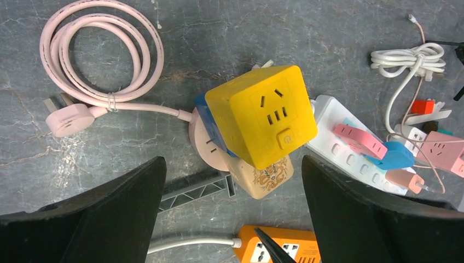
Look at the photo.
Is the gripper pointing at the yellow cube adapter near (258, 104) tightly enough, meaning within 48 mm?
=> yes
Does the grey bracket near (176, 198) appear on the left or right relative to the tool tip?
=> My answer: left.
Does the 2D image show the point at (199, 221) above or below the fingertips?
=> The point at (199, 221) appears below the fingertips in the 2D image.
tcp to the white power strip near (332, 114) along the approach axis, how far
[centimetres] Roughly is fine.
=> That'd be 16 cm.
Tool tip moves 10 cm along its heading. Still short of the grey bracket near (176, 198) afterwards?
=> no
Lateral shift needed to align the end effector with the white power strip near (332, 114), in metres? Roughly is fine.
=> Estimate: 0.14 m right.
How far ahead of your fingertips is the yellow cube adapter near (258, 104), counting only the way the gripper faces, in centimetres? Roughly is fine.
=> Looks like 4 cm.
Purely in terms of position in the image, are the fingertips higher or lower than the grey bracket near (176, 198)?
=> The fingertips are higher in the image.
